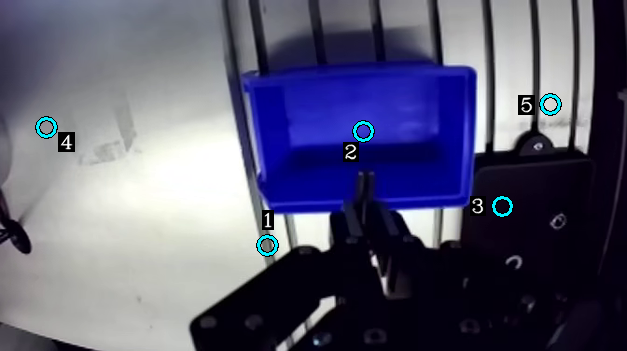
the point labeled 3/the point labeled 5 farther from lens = the point labeled 3
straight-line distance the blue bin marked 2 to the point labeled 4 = 0.353 m
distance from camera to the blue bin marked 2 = 0.310 m
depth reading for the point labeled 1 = 0.371 m
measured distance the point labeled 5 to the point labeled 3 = 0.113 m
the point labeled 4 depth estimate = 0.338 m
